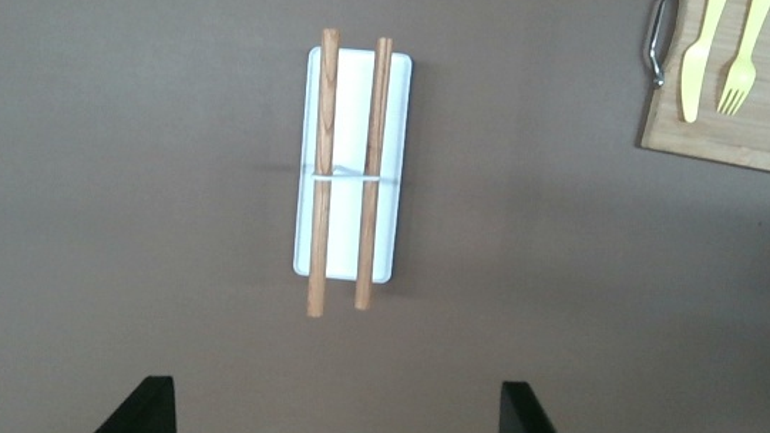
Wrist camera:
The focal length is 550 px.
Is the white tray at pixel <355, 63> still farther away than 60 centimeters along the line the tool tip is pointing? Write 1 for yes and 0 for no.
0

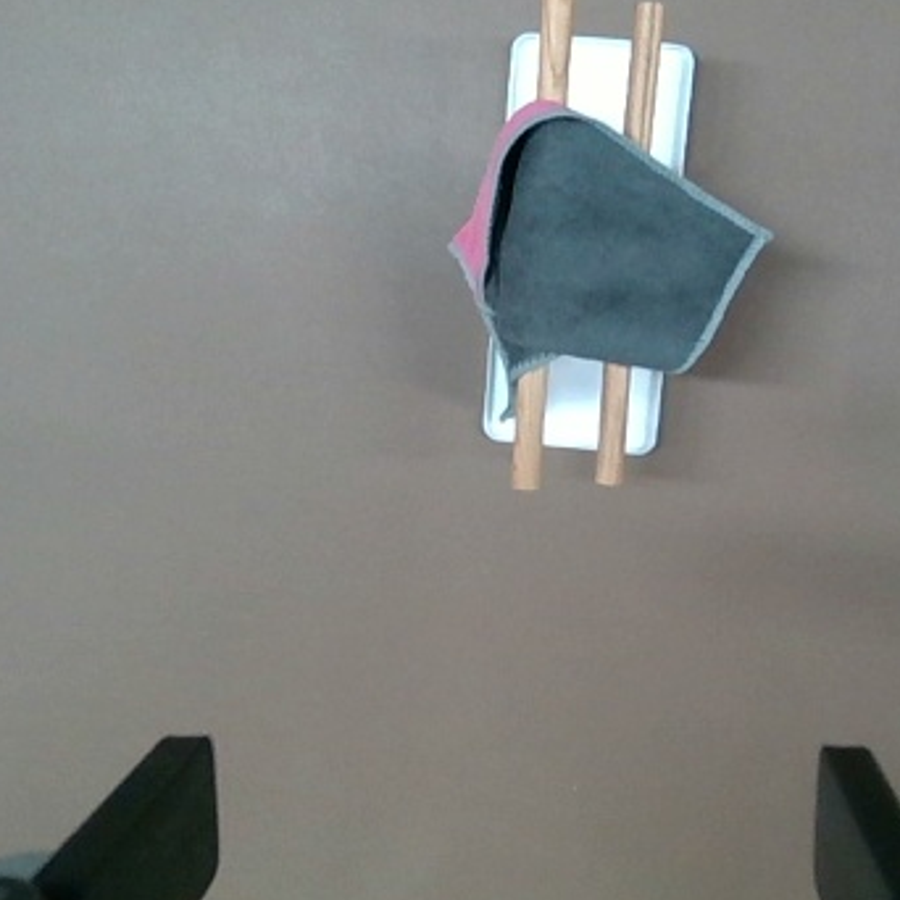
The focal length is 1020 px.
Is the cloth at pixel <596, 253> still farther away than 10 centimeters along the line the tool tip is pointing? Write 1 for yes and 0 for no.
1

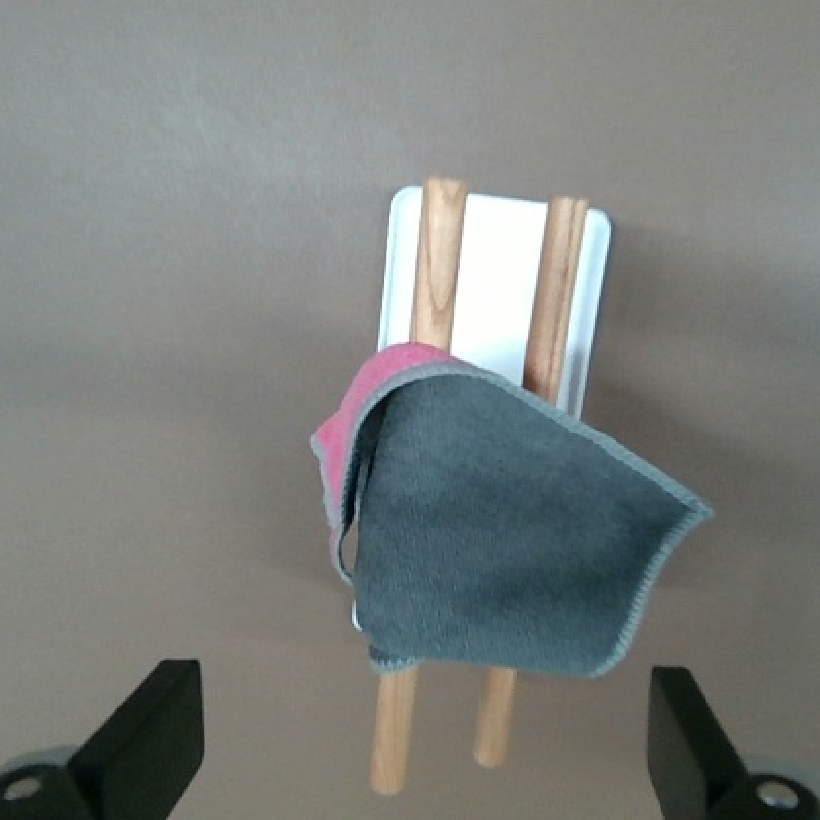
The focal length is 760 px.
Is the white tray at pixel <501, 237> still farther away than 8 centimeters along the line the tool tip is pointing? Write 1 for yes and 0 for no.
1

